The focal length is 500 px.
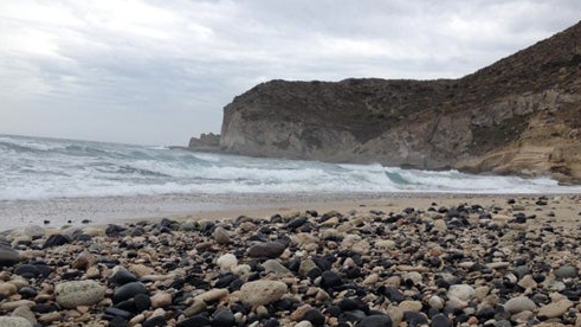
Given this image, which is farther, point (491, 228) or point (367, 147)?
point (367, 147)

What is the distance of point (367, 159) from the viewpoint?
58.0 metres

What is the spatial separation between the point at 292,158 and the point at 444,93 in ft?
68.9

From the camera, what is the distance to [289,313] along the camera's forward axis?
10.8ft

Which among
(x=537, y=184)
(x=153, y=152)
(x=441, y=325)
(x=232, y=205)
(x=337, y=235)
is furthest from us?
(x=153, y=152)

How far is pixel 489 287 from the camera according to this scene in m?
3.80

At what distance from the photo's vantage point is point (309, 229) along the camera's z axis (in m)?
6.27

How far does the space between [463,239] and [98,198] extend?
821 centimetres

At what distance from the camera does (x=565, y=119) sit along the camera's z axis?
3064cm

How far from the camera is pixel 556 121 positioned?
30.9 m

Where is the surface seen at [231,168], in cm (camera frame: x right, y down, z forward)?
(-286, 26, 2420)

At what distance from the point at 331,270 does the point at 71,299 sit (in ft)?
6.34

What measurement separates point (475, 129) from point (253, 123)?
33667 millimetres

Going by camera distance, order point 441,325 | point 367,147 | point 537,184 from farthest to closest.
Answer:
1. point 367,147
2. point 537,184
3. point 441,325

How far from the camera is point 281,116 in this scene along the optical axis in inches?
2743

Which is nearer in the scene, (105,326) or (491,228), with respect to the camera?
(105,326)

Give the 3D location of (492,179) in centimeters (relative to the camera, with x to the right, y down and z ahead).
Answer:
(1114, 88, 2684)

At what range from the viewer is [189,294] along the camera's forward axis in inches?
142

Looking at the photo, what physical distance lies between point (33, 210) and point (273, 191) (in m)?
7.49

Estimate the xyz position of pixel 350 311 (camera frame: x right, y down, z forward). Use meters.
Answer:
(0.41, 1.00, 3.33)

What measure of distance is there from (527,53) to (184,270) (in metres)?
51.7

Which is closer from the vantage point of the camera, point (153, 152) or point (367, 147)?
point (153, 152)

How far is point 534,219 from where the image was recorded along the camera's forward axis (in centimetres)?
703
